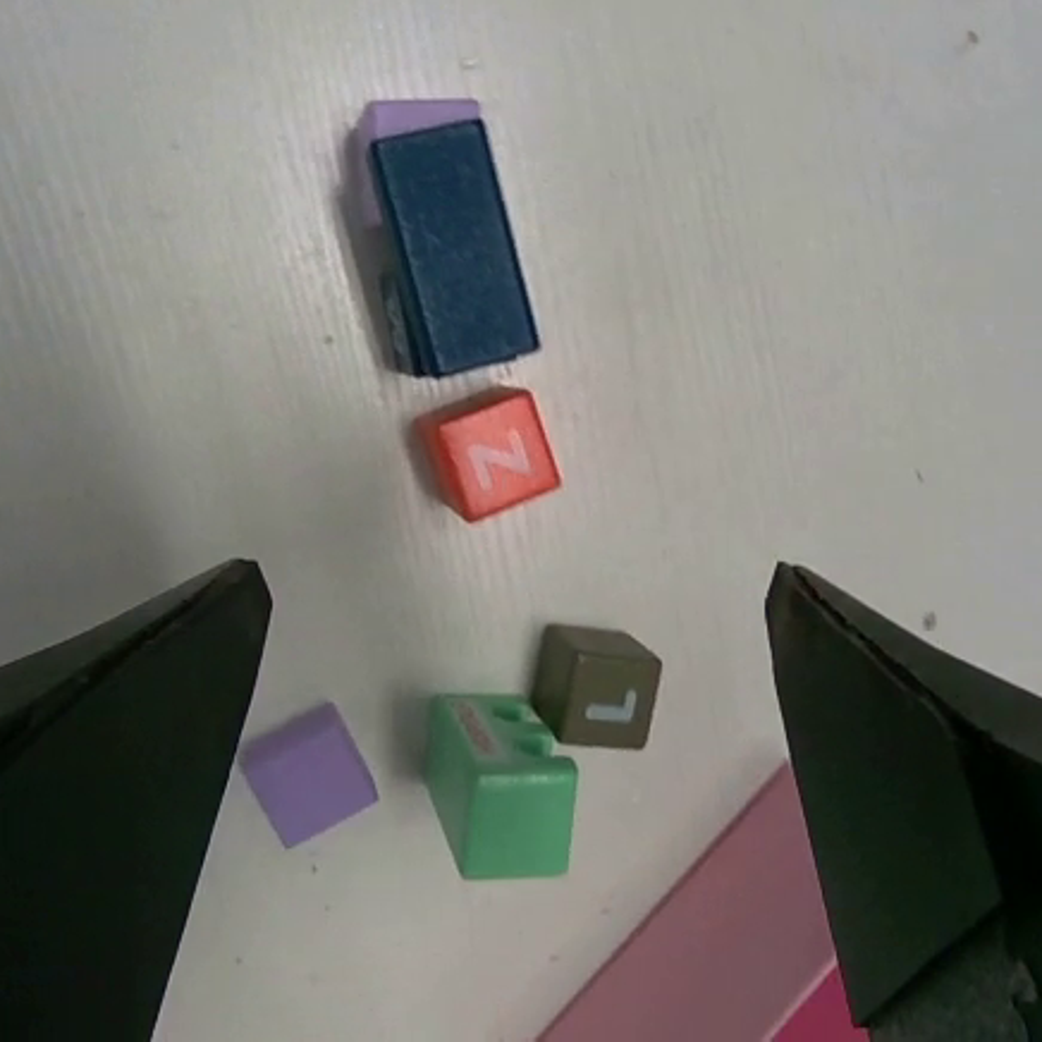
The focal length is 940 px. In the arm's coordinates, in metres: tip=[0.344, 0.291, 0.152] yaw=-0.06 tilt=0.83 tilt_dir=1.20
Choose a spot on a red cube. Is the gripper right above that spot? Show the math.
Red cube: pixel (493, 455)
Where the gripper would land: (388, 490)
Gap right in the image ≈ 0.024 m
Gap up in the image ≈ 0.011 m
Image right, in the arm's axes = (cos(yaw), sin(yaw)) = (cos(-0.06), sin(-0.06)) = (0.998, -0.060)
Image up, in the arm's axes = (-sin(yaw), cos(yaw)) = (0.060, 0.998)
Move = gap right * image right + gap up * image up = 0.024 * (0.998, -0.060) + 0.011 * (0.060, 0.998) = (0.025, 0.010) m
New position = tip + move = (0.344, 0.291) + (0.025, 0.010) = (0.369, 0.301) m
Length of the move = sqrt(0.025^2 + 0.010^2) = 0.027 m
Lined up (within 0.02 m)? 0.027 >= 0.02, so no
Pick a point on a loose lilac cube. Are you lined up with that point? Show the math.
Loose lilac cube: pixel (309, 773)
Where the gripper would land: (388, 490)
Gap right in the image ≈ -0.026 m
Gap up in the image ≈ -0.081 m
Image right, in the arm's axes = (cos(yaw), sin(yaw)) = (cos(-0.06), sin(-0.06)) = (0.998, -0.060)
Image up, in the arm's axes = (-sin(yaw), cos(yaw)) = (0.060, 0.998)
Move = gap right * image right + gap up * image up = -0.026 * (0.998, -0.060) + (-0.081) * (0.060, 0.998) = (-0.031, -0.079) m
New position = tip + move = (0.344, 0.291) + (-0.031, -0.079) = (0.313, 0.212) m
Length of the move = sqrt((-0.031)^2 + (-0.079)^2) = 0.085 m
Lined up (within 0.02 m)? 0.085 >= 0.02, so no
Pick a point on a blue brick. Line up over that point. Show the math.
Blue brick: pixel (452, 247)
Where the gripper would land: (388, 490)
Gap right in the image ≈ 0.010 m
Gap up in the image ≈ 0.065 m
Image right, in the arm's axes = (cos(yaw), sin(yaw)) = (cos(-0.06), sin(-0.06)) = (0.998, -0.060)
Image up, in the arm's axes = (-sin(yaw), cos(yaw)) = (0.060, 0.998)
Move = gap right * image right + gap up * image up = 0.010 * (0.998, -0.060) + 0.065 * (0.060, 0.998) = (0.014, 0.064) m
New position = tip + move = (0.344, 0.291) + (0.014, 0.064) = (0.358, 0.355) m
Length of the move = sqrt(0.014^2 + 0.064^2) = 0.066 m
Lined up already (within 0.02 m)? 0.066 >= 0.02, so no
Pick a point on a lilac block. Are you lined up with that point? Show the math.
Lilac block: pixel (417, 120)
Where the gripper would land: (388, 490)
Gap right in the image ≈ 0.003 m
Gap up in the image ≈ 0.098 m
Image right, in the arm's axes = (cos(yaw), sin(yaw)) = (cos(-0.06), sin(-0.06)) = (0.998, -0.060)
Image up, in the arm's axes = (-sin(yaw), cos(yaw)) = (0.060, 0.998)
Move = gap right * image right + gap up * image up = 0.003 * (0.998, -0.060) + 0.098 * (0.060, 0.998) = (0.009, 0.098) m
New position = tip + move = (0.344, 0.291) + (0.009, 0.098) = (0.353, 0.389) m
Length of the move = sqrt(0.009^2 + 0.098^2) = 0.098 m
Lined up (within 0.02 m)? 0.098 >= 0.02, so no
